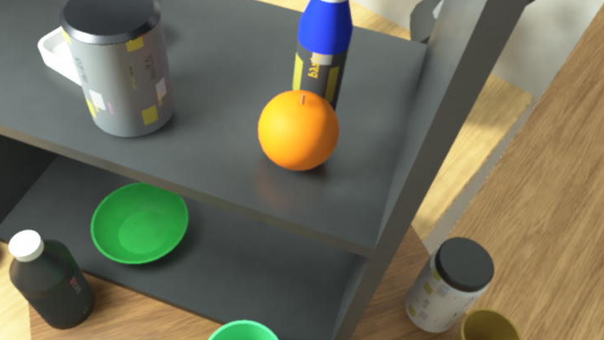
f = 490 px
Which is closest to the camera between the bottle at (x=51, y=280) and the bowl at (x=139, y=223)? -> The bottle.
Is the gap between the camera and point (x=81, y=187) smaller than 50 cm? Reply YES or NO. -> NO.
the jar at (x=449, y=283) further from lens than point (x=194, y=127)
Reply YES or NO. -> YES.
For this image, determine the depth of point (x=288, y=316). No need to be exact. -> ~64 cm.
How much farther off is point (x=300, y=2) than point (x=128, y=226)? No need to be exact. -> ~41 cm.
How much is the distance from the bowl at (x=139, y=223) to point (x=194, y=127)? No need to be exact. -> ~31 cm.
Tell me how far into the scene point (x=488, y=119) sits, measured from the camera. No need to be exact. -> ~93 cm.
